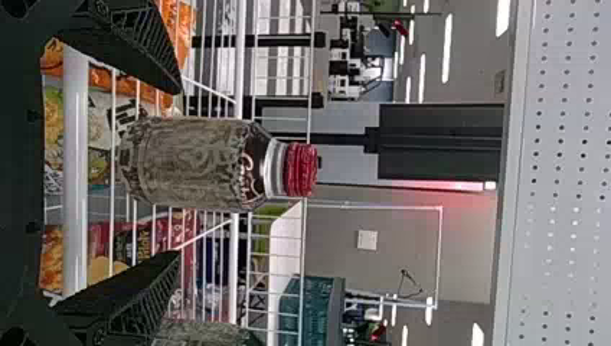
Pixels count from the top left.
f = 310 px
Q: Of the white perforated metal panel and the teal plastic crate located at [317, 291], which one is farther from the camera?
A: teal plastic crate
